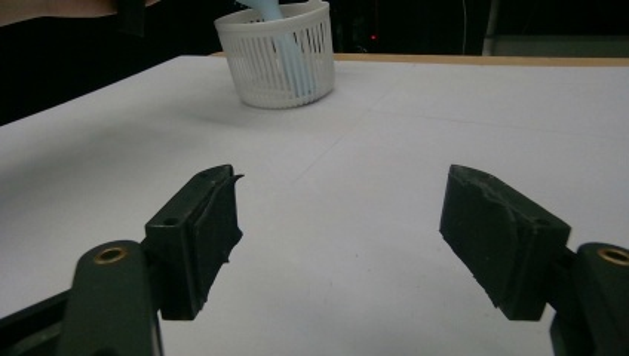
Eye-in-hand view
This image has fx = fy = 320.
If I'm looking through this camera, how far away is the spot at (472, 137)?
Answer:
26cm
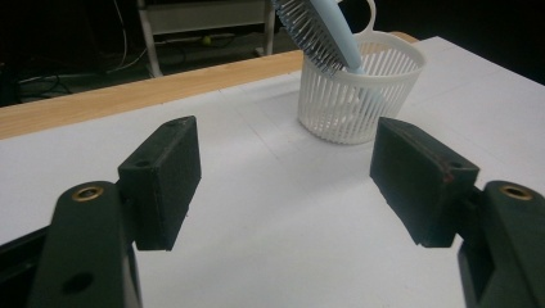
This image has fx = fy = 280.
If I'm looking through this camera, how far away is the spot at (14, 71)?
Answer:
145cm
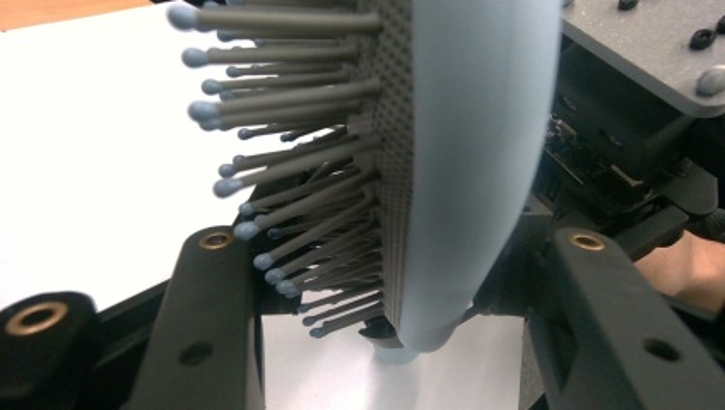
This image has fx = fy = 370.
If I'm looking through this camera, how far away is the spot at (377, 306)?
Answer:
10cm
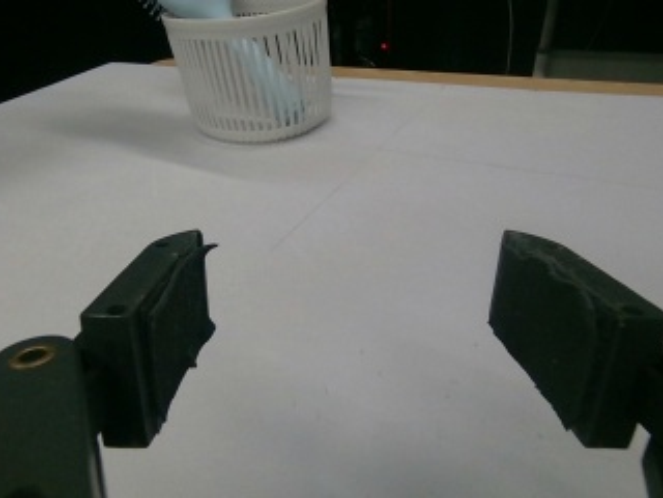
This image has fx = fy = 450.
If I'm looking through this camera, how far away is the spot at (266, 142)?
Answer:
36cm
